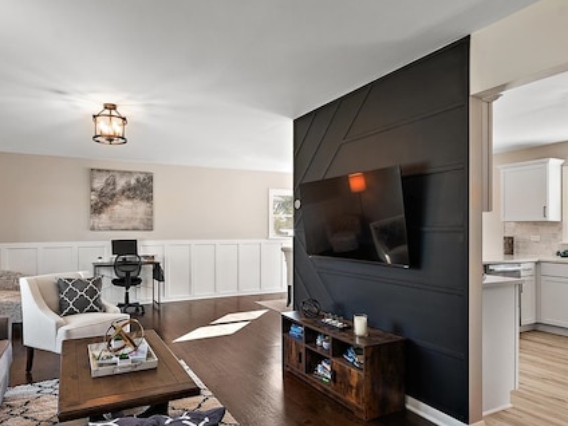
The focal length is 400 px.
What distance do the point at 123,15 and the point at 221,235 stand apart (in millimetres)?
5507

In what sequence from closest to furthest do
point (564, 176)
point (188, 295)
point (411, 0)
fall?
point (411, 0) → point (564, 176) → point (188, 295)

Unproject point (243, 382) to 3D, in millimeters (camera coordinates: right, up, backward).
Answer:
(-357, -1450, -3338)

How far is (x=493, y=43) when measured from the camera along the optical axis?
99.2 inches

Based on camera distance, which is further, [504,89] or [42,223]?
[42,223]

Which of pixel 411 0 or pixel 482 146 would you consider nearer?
pixel 411 0

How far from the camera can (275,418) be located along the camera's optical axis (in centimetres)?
272

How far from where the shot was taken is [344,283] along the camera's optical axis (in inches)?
144

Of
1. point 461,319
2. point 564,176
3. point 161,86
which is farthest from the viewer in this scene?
point 564,176

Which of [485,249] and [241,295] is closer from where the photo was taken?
[485,249]

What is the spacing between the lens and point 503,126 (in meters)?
4.78

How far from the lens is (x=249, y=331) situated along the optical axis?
194 inches

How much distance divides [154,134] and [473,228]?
3.76 metres

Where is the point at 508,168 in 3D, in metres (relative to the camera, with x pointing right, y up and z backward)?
(3.19, 0.63, -6.04)

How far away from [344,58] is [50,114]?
2.97 m

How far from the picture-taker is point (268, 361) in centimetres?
389

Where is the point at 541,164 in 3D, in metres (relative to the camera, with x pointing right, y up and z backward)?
(3.38, 0.63, -5.61)

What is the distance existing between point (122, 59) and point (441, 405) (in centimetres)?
322

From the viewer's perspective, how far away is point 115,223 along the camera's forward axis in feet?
21.2

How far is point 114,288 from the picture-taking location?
247 inches

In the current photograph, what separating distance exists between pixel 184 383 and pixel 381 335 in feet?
5.17

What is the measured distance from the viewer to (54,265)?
5.95 m

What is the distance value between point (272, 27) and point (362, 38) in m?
0.60
